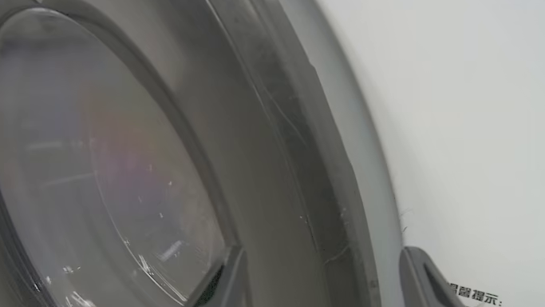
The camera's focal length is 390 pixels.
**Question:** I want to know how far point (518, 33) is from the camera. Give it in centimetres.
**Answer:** Looks like 11.8 centimetres.

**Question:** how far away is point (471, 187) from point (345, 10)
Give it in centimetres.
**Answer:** About 8.0 centimetres apart.

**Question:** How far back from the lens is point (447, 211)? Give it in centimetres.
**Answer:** Its depth is about 14.5 centimetres.

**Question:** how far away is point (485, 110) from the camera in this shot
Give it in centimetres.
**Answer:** Looks like 12.9 centimetres.

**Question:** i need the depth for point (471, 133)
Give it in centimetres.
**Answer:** Roughly 13.3 centimetres from the viewpoint.

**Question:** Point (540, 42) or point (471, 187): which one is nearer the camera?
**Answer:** Point (540, 42) is in front.

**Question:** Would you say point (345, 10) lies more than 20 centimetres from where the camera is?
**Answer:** No

